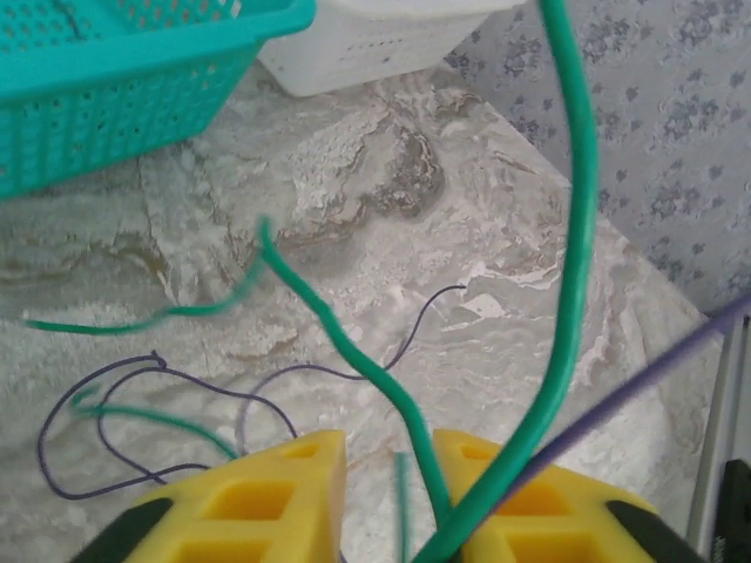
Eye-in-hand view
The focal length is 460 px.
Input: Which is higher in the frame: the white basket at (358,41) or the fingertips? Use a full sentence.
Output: In the frame, the white basket at (358,41) appears higher than the fingertips.
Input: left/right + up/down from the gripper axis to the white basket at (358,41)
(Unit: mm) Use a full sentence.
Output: The sideways and vertical offset from the gripper's axis to the white basket at (358,41) is 20 mm left and 85 mm up.
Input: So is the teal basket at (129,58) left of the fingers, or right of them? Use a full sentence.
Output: Horizontally, the teal basket at (129,58) is offset from the gripper to the left.
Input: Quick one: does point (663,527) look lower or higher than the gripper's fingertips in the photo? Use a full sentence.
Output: Point (663,527) is lower in the photo.
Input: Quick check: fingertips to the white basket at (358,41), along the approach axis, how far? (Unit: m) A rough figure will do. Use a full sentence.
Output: For the fingertips to be even with the white basket at (358,41), the arm must advance 0.28 m.
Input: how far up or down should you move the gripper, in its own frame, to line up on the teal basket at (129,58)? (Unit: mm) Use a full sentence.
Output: The up/down offset of the teal basket at (129,58) from the tool axis, in the end effector's frame, is 74 mm up.
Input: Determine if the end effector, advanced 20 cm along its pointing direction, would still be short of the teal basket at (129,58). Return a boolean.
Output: false
